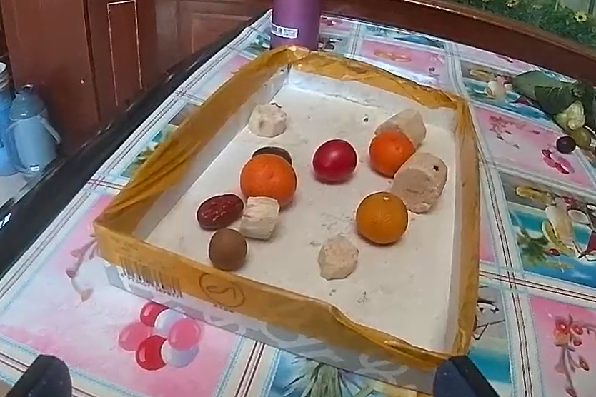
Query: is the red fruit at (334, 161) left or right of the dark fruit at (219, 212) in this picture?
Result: Right.
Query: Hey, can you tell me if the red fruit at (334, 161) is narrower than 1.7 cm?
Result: No.
